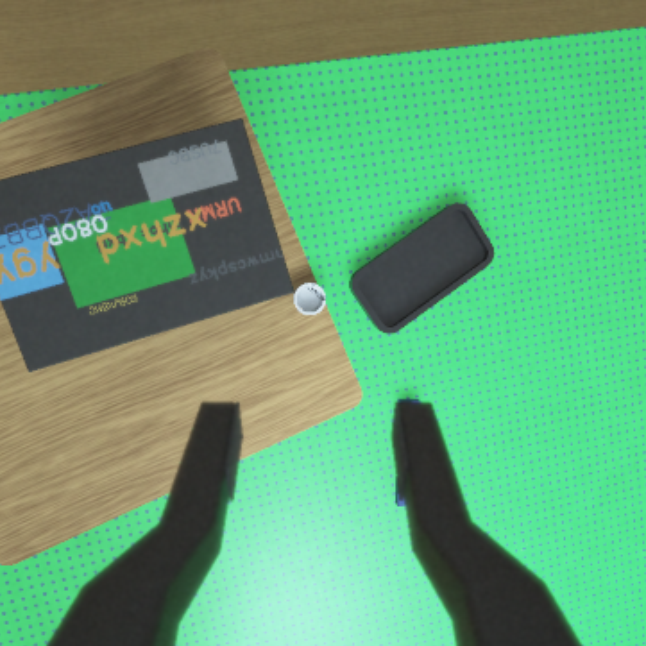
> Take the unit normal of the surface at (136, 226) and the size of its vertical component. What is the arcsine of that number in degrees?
90
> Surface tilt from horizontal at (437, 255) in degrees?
0
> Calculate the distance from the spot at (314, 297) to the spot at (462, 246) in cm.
16
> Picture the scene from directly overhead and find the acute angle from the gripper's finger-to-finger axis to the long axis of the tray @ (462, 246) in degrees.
35
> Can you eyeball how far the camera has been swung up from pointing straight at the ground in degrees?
10
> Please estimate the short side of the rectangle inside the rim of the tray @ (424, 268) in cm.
6
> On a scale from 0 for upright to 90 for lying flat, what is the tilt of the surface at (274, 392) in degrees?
90
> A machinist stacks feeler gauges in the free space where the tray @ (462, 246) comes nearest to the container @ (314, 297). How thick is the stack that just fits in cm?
3
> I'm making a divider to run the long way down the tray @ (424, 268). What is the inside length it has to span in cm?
13
